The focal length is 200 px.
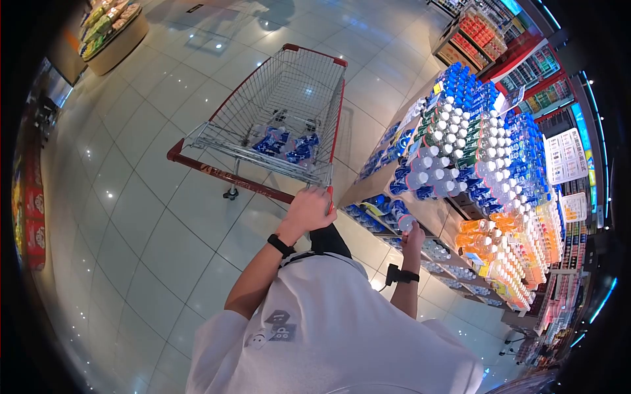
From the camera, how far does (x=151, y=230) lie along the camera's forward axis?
1.203 m

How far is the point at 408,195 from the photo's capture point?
84.7 centimetres

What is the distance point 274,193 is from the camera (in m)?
0.535

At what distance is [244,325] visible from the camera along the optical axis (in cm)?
30.1

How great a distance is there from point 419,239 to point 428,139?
46.5cm

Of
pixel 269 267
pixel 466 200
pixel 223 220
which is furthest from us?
pixel 223 220

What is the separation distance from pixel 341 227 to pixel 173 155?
139.3 cm

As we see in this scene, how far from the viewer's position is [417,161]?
2.372 feet

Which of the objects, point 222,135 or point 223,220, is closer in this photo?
point 222,135

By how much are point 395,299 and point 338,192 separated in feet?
3.806

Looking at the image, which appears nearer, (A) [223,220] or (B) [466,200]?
(B) [466,200]

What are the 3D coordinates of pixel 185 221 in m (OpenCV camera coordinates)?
(-1.030, 0.196, 1.296)

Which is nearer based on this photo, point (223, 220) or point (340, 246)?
point (340, 246)

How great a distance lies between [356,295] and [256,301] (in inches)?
8.89

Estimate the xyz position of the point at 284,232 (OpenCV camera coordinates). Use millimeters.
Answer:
(-84, 88, 472)

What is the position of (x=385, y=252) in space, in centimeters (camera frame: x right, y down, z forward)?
(54.6, 47.4, 156.5)

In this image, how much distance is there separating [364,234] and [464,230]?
0.836 metres

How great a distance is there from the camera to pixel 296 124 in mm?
1153

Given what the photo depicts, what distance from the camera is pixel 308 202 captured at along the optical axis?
19.71 inches

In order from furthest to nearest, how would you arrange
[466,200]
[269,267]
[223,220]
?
1. [223,220]
2. [466,200]
3. [269,267]

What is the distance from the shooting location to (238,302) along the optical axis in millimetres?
374

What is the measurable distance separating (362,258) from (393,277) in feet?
3.662

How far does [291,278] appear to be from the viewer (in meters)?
0.403
